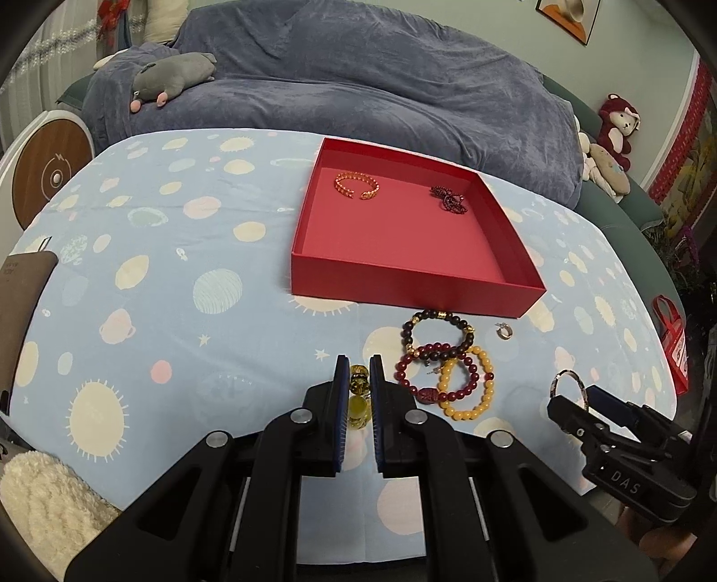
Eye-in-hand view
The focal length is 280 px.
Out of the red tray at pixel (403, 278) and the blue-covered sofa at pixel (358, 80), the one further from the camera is the blue-covered sofa.
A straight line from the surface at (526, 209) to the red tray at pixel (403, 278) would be 41.1 centimeters long.
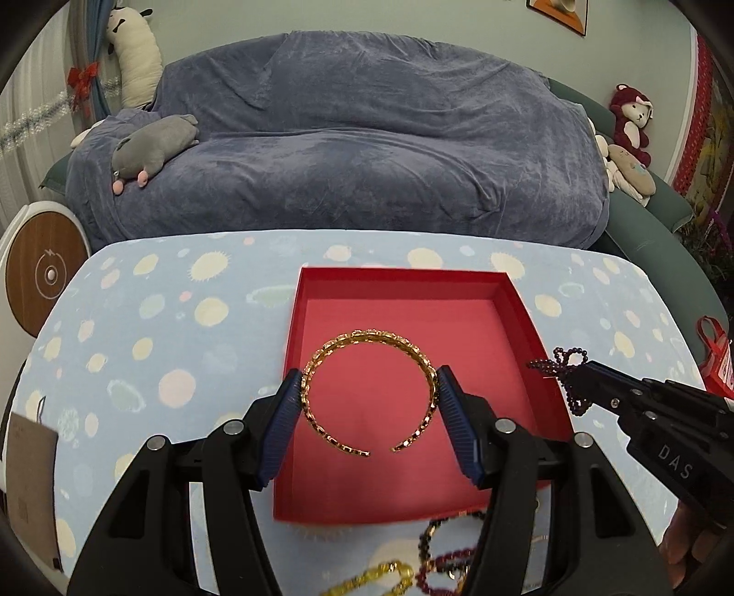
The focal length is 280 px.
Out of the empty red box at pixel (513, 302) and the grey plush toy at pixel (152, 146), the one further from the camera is the grey plush toy.
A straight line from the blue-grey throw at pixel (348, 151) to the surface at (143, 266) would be 67.5 centimeters long.
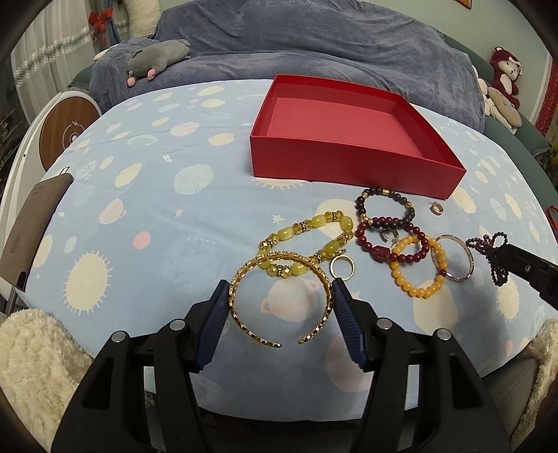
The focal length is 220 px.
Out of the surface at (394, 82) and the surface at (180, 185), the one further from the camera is the surface at (394, 82).
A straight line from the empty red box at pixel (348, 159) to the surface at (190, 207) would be 15.5 centimeters long.
